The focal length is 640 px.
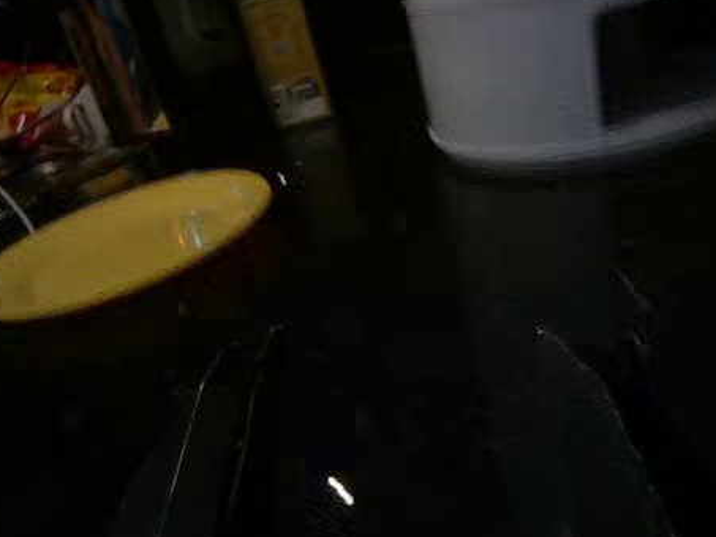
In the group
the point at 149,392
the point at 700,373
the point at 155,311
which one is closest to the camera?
the point at 700,373

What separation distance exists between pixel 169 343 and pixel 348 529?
165 mm

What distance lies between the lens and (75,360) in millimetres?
323

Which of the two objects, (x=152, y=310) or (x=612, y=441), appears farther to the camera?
(x=152, y=310)

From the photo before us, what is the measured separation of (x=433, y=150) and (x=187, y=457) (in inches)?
16.51

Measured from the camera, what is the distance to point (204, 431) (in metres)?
0.078

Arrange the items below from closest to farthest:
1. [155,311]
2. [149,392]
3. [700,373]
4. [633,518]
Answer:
[633,518] → [700,373] → [149,392] → [155,311]

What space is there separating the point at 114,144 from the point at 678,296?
55.8 centimetres

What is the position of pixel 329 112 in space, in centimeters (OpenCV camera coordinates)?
(-3.1, -16.1, 65.8)

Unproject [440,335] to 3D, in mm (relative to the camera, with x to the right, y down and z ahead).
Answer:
(32, 27, 259)

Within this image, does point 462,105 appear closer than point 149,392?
No

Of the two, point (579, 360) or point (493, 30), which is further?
point (493, 30)

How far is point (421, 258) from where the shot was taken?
33.1 cm

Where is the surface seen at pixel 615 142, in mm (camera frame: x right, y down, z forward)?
(145, -71, 362)

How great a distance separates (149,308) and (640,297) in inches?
9.75

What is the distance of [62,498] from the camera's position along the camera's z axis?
0.763 ft

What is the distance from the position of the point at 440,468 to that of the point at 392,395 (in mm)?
45

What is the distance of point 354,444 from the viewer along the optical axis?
0.707 ft

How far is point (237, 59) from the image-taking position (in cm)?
62.9

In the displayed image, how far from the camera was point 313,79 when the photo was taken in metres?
0.645

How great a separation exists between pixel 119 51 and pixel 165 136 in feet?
0.276

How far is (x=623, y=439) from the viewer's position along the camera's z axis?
3.07 inches

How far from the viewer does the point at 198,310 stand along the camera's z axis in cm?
33.8
